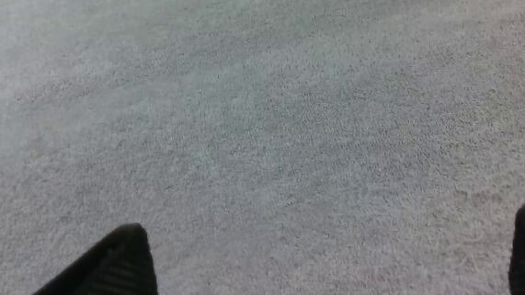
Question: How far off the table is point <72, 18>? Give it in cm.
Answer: 0.0 cm.

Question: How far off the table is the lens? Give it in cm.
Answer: 31.5 cm.

